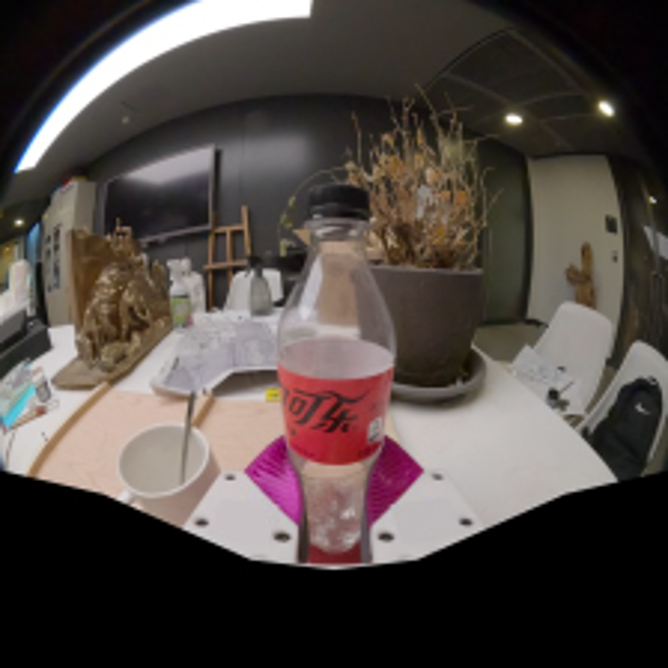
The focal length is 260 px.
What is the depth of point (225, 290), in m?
2.345
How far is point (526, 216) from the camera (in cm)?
258.4
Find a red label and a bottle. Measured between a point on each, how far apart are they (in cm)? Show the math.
Red label: pixel (329, 421), depth: about 9.3 cm
Bottle: pixel (338, 350), depth: about 8.8 cm
Gap across the image: about 2.8 cm
Depth gap = 9.3 - 8.8 = 0.5 cm
Total distance = sqrt(gap across the image^2 + depth gap^2) = sqrt(2.8^2 + 0.5^2) = 2.8 cm
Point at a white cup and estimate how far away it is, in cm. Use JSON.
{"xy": [150, 466], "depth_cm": 17.0}
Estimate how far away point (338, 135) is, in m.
2.007
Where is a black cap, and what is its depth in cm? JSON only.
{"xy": [329, 201], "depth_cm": 8.8}
